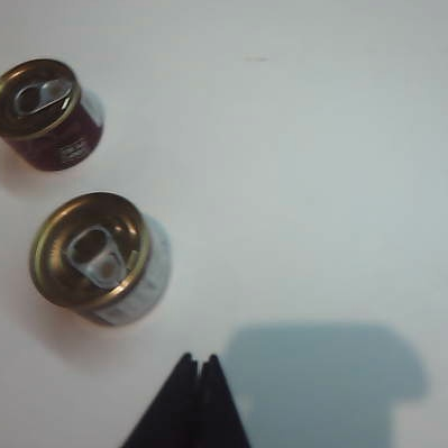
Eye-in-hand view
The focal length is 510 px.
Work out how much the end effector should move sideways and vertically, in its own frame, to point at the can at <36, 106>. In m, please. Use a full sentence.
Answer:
It's 0.111 m to the left and 0.031 m down in the gripper's frame.
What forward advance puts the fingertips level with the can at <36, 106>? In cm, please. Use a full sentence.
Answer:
The axial distance from the jaws to the can at <36, 106> is 19.3 cm.
